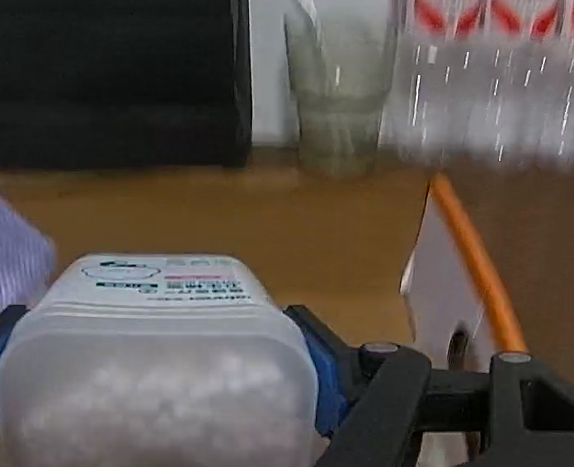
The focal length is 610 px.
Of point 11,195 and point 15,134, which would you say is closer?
point 11,195

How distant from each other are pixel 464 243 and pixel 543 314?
0.110m

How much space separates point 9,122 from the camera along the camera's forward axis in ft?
1.340

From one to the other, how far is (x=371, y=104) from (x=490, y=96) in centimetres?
9.8

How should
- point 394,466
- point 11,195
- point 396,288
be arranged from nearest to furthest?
1. point 394,466
2. point 11,195
3. point 396,288

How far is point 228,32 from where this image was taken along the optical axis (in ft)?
1.201

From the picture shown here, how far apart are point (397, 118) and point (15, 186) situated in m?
0.295

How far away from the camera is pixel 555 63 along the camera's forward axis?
43.0 centimetres

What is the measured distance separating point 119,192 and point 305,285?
0.366 feet

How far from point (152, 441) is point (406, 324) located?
24.6 centimetres

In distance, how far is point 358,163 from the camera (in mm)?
474

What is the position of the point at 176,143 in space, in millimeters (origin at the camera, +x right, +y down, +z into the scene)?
(-74, -61, 410)

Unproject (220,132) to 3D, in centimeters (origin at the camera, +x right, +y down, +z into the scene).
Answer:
(-4.4, -6.7, 40.3)

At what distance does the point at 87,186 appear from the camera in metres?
0.301

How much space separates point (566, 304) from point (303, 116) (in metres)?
0.241

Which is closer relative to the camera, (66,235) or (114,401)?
(114,401)

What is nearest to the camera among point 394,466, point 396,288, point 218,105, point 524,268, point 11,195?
point 394,466

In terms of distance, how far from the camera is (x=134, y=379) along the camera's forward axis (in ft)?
0.281

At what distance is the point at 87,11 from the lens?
0.367 m

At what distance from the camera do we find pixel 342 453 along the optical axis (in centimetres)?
7.1

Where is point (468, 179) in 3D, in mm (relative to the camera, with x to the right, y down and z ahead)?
(143, -39, 464)

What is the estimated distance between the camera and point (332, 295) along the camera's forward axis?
1.099 feet

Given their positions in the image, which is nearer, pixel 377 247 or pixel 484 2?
pixel 377 247
